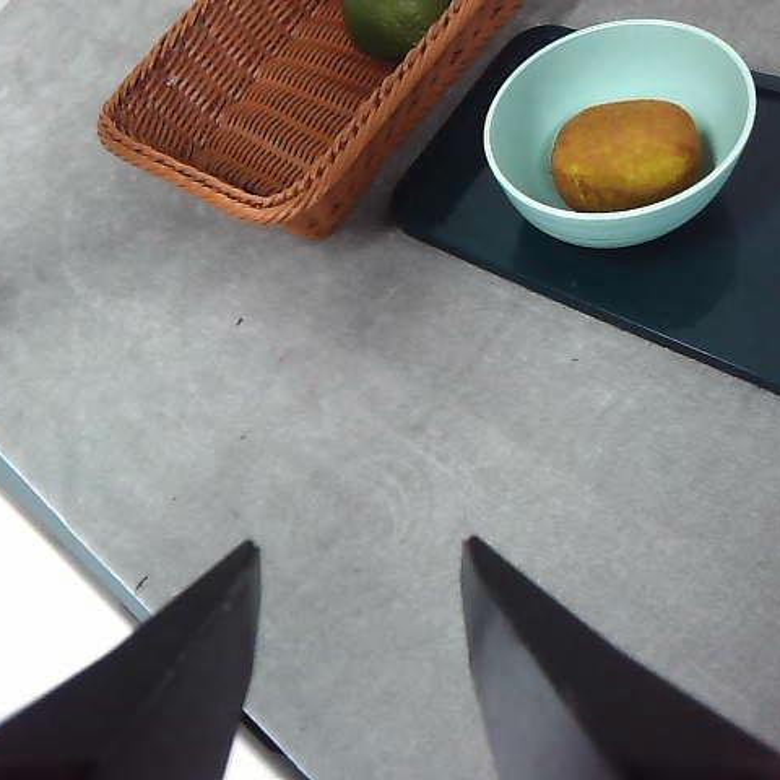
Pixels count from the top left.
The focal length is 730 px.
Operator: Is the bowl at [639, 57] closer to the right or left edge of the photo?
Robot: Right.
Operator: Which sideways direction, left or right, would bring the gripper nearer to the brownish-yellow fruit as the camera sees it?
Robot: Right.
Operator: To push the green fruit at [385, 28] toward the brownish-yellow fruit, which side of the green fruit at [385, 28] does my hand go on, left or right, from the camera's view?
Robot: Left.
